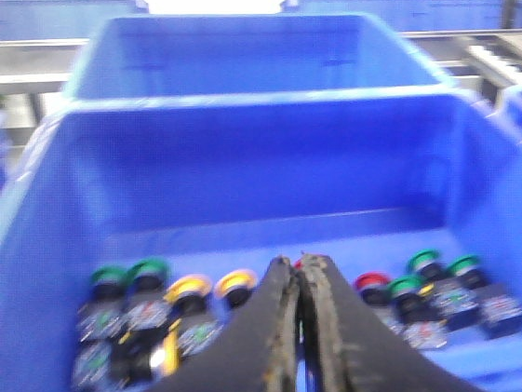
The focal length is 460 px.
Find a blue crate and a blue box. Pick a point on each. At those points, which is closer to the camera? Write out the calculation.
Blue crate: pixel (32, 13), depth ≈ 129.8 cm
Blue box: pixel (143, 55), depth ≈ 73.4 cm
Comparison: 73.4 < 129.8
Closer to the camera: blue box
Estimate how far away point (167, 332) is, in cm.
39.8
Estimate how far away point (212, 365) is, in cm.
6.6
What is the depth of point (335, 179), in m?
0.538
